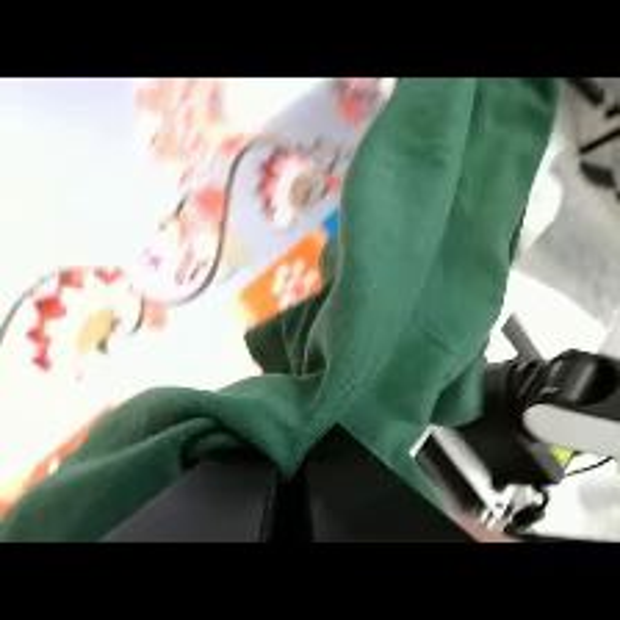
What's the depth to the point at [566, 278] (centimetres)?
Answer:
The point at [566, 278] has a depth from the camera of 92.8 cm.
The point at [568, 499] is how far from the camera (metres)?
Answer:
In this image, the depth of the point at [568, 499] is roughly 0.828 m.
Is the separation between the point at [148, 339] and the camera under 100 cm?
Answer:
Yep.
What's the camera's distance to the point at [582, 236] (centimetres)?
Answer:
The camera is separated from the point at [582, 236] by 97.7 cm.
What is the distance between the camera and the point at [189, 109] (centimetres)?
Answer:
The point at [189, 109] is at a depth of 64.5 cm.
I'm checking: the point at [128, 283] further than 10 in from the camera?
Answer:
Yep.
